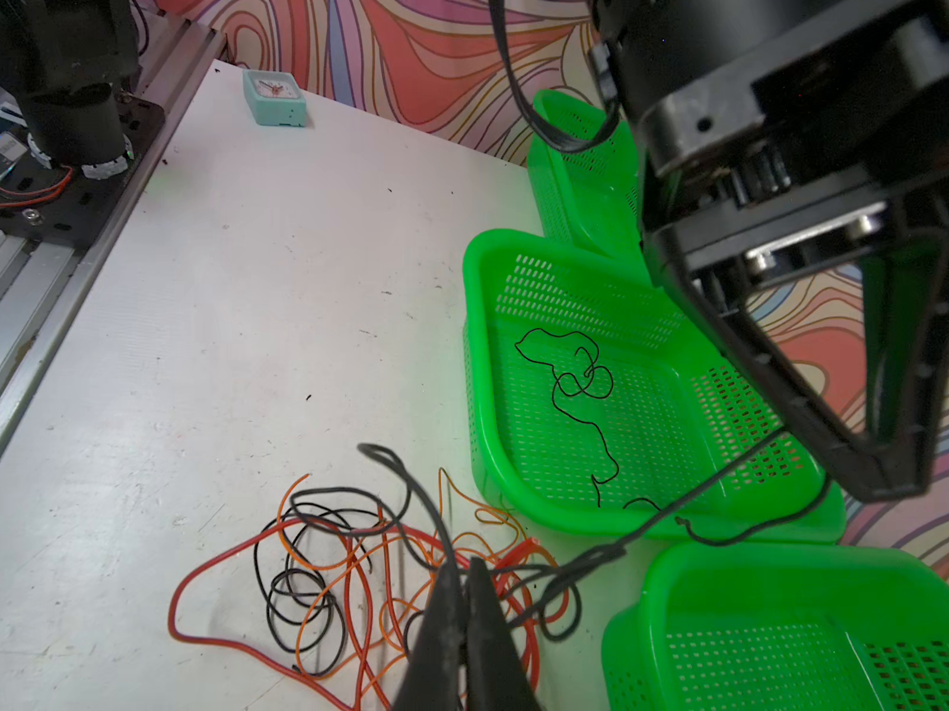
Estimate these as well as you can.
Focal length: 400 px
The real-world width of the small teal clock @ column 274, row 96 is close to 2.7 inches.
The small teal clock @ column 274, row 96 appears at a camera distance of 18.9 inches.
